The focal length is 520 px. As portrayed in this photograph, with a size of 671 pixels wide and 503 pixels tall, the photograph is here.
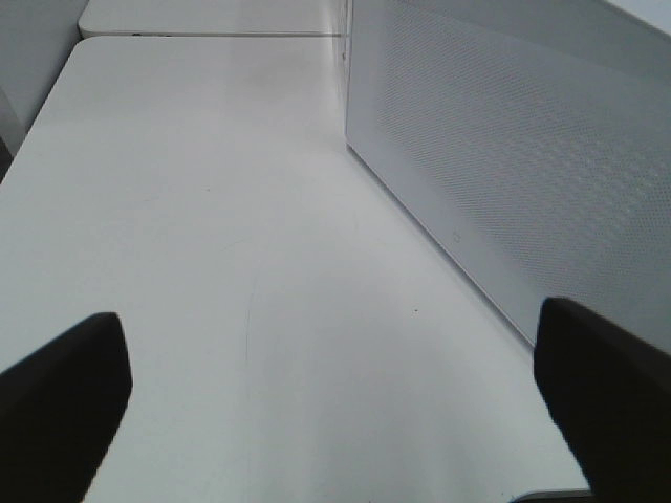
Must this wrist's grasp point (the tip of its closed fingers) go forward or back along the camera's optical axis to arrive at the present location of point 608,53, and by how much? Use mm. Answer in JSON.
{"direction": "forward", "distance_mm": 131}

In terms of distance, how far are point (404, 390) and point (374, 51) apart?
272 millimetres

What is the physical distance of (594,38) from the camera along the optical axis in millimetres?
255

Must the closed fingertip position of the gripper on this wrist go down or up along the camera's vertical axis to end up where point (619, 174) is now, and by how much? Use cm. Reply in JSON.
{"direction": "up", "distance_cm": 6.0}

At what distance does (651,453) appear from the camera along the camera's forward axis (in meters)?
0.083

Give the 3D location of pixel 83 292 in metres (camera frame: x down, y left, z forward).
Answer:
(0.052, 0.203, 0.423)

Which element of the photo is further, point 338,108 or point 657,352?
point 338,108

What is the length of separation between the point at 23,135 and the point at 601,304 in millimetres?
569

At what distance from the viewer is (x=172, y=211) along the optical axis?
484mm

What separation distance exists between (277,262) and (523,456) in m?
0.235

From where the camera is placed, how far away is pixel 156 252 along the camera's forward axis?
45.2 centimetres

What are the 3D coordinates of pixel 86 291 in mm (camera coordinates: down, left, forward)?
(51, 201, 424)

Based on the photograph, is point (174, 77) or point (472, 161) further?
point (174, 77)

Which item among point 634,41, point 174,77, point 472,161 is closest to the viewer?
point 634,41

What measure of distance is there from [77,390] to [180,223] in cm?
38.8

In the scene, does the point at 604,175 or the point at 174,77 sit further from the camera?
the point at 174,77

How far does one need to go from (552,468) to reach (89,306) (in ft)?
1.170

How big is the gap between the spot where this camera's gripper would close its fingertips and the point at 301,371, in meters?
0.270

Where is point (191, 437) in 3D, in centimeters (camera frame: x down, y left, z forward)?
(13.9, 9.5, 34.8)

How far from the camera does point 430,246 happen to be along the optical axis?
45.8cm

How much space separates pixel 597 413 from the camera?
0.325 feet

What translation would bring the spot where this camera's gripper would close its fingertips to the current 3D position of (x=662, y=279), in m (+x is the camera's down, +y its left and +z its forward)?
(-0.006, -0.170, 0.149)

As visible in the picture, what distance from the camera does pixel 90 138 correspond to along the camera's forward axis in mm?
552

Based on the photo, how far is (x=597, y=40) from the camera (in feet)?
0.837

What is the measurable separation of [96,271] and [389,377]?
257 millimetres

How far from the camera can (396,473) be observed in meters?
0.335

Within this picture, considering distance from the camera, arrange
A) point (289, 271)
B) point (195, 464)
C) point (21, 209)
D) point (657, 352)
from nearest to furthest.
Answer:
point (657, 352)
point (195, 464)
point (289, 271)
point (21, 209)
